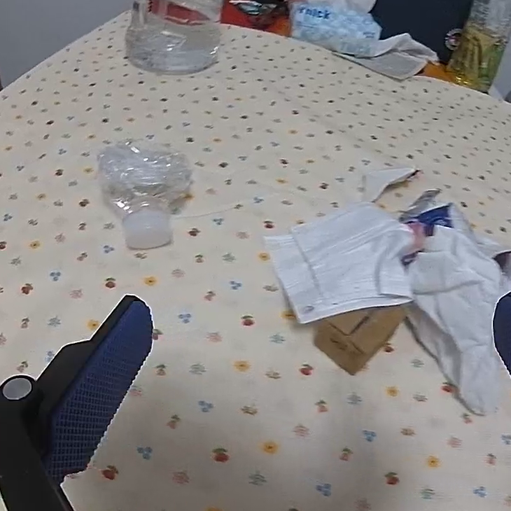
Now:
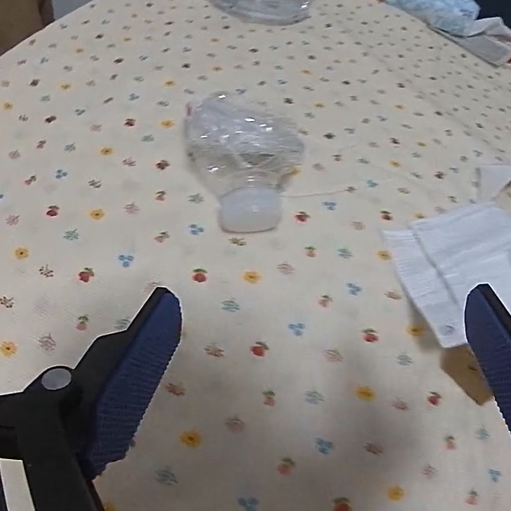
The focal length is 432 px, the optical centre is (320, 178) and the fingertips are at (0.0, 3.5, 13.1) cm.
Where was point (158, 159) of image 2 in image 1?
[80, 198]
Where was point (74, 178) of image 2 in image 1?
[17, 220]
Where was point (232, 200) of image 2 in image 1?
[128, 223]
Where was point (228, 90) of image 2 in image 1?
[138, 137]
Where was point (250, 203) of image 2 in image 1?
[143, 223]
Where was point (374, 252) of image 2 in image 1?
[255, 255]
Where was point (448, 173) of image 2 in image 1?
[333, 183]
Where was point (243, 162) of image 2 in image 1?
[137, 193]
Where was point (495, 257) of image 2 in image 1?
[360, 247]
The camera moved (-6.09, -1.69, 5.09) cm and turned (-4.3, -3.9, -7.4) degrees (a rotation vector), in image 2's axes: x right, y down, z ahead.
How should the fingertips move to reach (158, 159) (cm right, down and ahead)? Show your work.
In image 1: (80, 198)
Lens distortion: too large to triangulate
Depth by eye ≈ 24.6 cm
Right of the camera ≈ -9.7 cm
Down from the camera ≈ -1.1 cm
Offset = (right, down, depth) - fingertips = (-9.7, -1.1, 24.6) - (0.0, 3.5, 13.1) = (-9.7, -4.6, 11.5) cm
Would closing now pinch that exact spot? no
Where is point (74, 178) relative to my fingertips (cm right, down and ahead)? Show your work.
In image 1: (17, 220)
Lens distortion: large, but it mostly cancels out here
Corrected for the turn = (17, 220) rotated by (4.3, 3.9, 7.4) degrees = (59, 151)
Disparity in y = 151 - 178 = -27 px
Pixels from centre = 151 - 178 = -27 px
Depth = (focal length * move down - pixels from centre * move ahead) / disparity = (432 * (-1.69) - (-27) * 5.09) / (-27) = (-730.08 - (-137.43)) / (-27) = -592.65 / (-27) = 21.9 cm
Right of the camera ≈ -14.1 cm
Down from the camera ≈ 0.1 cm
Offset = (right, down, depth) - fingertips = (-14.1, 0.1, 21.9) - (0.0, 3.5, 13.1) = (-14.1, -3.4, 8.8) cm
Would closing now pinch that exact spot? no
